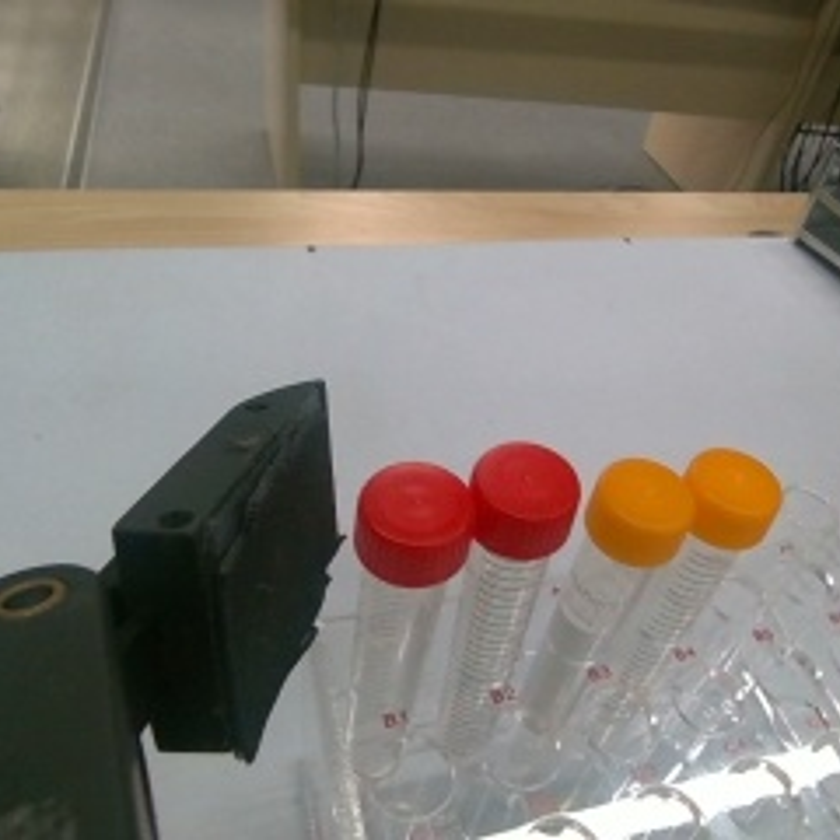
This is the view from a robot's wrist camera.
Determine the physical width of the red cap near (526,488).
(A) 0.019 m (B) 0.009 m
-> A
